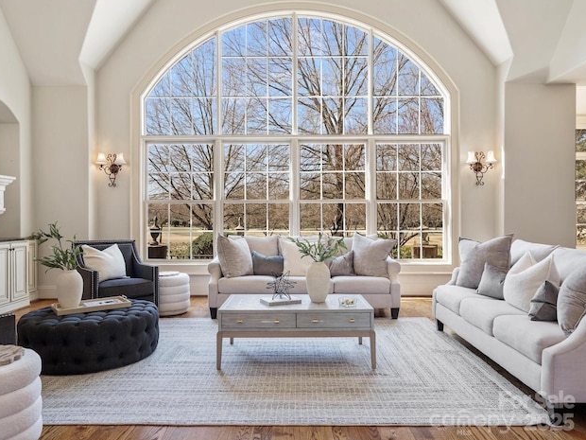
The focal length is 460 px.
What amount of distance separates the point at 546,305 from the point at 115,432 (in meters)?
2.81

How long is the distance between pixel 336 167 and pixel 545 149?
288cm

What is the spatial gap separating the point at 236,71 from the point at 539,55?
4.16 metres

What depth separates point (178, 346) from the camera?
4140 mm

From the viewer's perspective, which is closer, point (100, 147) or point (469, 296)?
point (469, 296)

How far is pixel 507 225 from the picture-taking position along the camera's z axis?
629cm

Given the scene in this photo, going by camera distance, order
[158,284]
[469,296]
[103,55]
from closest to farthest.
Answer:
[469,296], [158,284], [103,55]

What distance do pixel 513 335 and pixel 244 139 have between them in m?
4.77

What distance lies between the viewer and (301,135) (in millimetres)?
6744

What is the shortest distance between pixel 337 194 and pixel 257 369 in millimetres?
3765

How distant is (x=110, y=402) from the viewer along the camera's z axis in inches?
115

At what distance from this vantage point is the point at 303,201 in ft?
22.3

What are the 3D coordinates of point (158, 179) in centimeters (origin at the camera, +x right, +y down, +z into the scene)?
(-204, -61, 690)

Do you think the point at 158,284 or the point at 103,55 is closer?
the point at 158,284

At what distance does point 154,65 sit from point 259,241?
3.11 meters

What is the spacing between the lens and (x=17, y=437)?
2.08 m

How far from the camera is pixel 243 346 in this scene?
414 centimetres

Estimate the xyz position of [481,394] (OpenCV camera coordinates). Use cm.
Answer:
(126, 116, 304)

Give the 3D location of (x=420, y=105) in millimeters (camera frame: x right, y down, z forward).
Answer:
(1901, -1711, 6815)

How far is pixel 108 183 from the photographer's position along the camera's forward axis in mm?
6700

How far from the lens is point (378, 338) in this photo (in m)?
4.41

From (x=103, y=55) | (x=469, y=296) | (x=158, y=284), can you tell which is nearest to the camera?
(x=469, y=296)

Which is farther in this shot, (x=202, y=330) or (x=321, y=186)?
(x=321, y=186)
